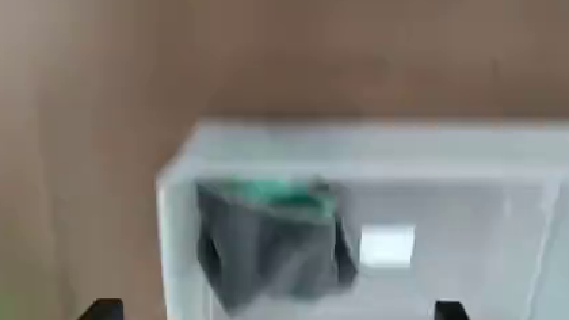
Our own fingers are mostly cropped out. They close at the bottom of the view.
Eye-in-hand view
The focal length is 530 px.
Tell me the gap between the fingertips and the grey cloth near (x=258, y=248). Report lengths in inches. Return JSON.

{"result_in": 9.4}

